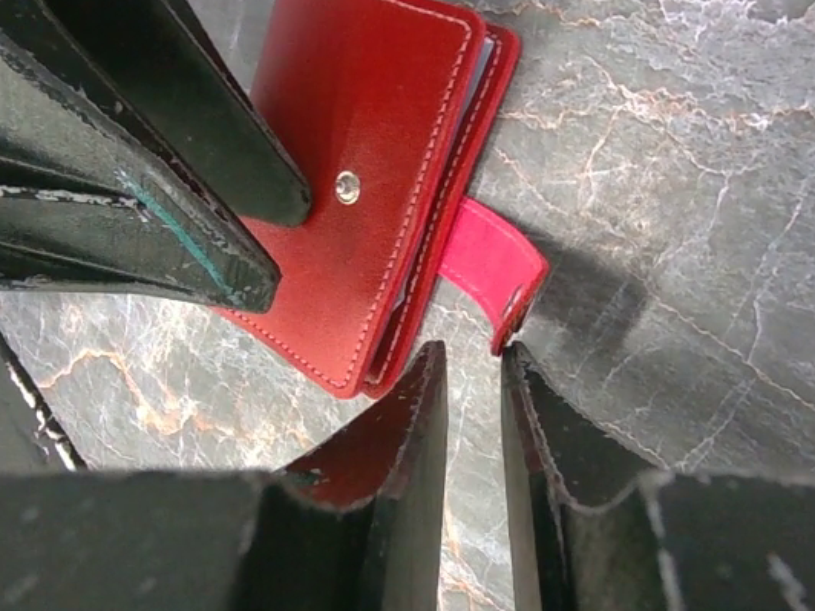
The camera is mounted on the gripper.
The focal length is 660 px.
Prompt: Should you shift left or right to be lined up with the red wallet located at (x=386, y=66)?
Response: left

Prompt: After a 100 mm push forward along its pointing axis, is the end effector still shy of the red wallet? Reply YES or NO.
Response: NO

